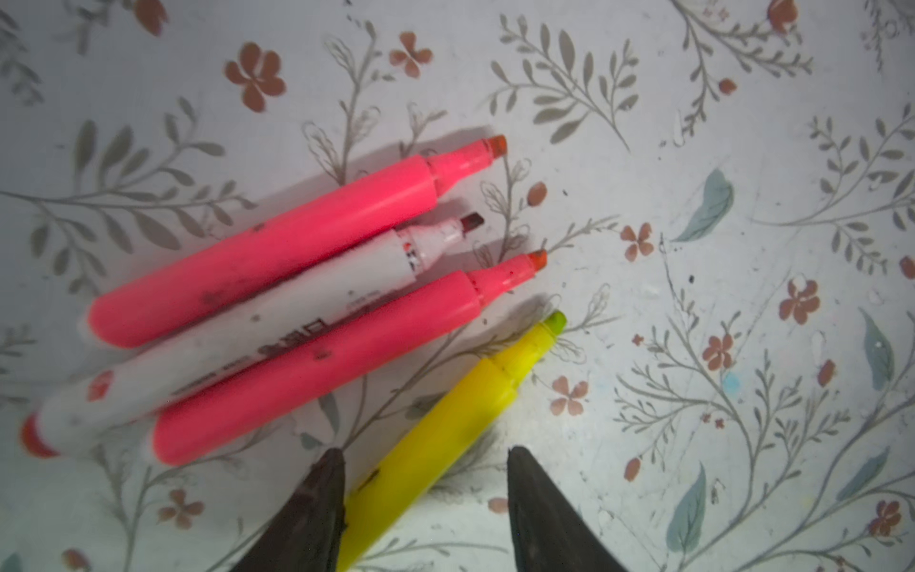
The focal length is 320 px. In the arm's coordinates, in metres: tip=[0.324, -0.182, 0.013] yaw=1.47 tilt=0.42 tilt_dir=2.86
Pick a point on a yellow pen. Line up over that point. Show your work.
Yellow pen: pixel (445, 430)
Where the gripper would land: (428, 467)
Gap right in the picture ≈ 0.005 m
Gap up in the picture ≈ 0.012 m
Picture right, in the arm's axes = (cos(yaw), sin(yaw)) = (cos(1.47), sin(1.47)) = (0.101, 0.995)
Picture up, in the arm's axes = (-sin(yaw), cos(yaw)) = (-0.995, 0.101)
Move = gap right · picture right + gap up · picture up = 0.005 · (0.101, 0.995) + 0.012 · (-0.995, 0.101) = (-0.011, 0.006) m
New position = tip + move = (0.324, -0.182) + (-0.011, 0.006) = (0.313, -0.176) m
Length of the move = √((-0.011)² + 0.006²) = 0.013 m
Lined up already (within 0.02 m)? 0.013 < 0.02, so yes
